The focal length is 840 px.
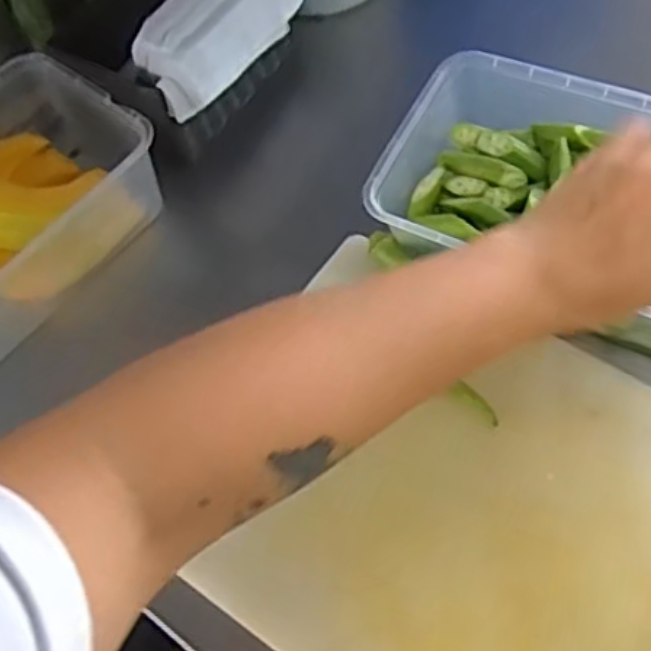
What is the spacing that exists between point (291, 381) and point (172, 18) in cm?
36.0

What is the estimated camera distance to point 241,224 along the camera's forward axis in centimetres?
72.4

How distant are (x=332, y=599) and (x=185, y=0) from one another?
15.96 inches

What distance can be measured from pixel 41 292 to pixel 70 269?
0.025m

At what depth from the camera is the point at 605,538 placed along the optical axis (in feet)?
1.517

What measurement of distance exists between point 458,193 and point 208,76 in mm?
196

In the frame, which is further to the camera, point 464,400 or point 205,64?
point 205,64

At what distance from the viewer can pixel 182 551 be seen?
30.5 centimetres

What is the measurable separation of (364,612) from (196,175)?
361 mm

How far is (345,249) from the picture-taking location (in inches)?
23.01

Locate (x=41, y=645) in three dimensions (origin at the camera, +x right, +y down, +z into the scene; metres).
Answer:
(-0.073, 0.083, 0.229)

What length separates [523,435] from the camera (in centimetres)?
49.9

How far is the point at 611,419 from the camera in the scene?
0.493m

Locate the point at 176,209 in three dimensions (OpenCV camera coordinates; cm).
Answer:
(-11.5, -9.1, 66.6)

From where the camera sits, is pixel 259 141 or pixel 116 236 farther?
pixel 259 141

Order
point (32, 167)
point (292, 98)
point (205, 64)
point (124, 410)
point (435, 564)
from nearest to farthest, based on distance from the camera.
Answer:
point (124, 410), point (435, 564), point (205, 64), point (32, 167), point (292, 98)

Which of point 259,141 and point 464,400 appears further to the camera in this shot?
point 259,141

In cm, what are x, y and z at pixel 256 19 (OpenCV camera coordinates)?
(-5.0, -22.2, 60.7)

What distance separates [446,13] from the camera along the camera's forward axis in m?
0.786

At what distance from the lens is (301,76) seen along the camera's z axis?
721 millimetres

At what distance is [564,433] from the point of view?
49.5cm

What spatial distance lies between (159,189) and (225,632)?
32.4cm

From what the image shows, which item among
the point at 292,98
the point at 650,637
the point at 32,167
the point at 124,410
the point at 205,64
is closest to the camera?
the point at 124,410
